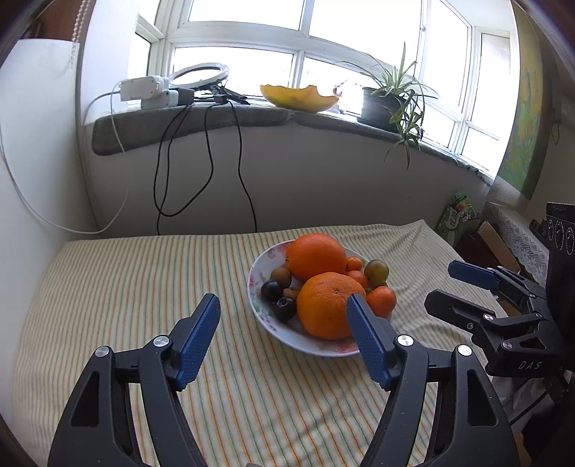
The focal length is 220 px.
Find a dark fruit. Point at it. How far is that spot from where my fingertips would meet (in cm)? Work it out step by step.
Where the fingertips would meet: pixel (282, 296), depth ≈ 13.1 cm
Dark fruit: pixel (284, 310), depth ≈ 21.5 cm
Ahead = object depth - fingertip depth = 21.5 - 13.1 = 8.4 cm
Right of the fingertips ≈ 0.2 cm
Down from the fingertips ≈ 3.7 cm
Distance = sqrt(ahead^2 + right^2 + down^2) = sqrt(8.4^2 + 0.2^2 + 3.7^2) = 9.2 cm
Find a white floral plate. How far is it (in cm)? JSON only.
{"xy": [290, 333], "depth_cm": 20.7}
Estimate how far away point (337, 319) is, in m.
0.191
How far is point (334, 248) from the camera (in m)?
0.256
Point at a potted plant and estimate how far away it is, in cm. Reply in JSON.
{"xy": [394, 107], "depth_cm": 41.7}
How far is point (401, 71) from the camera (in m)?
0.429
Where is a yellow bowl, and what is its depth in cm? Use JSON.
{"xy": [306, 99], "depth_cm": 38.8}
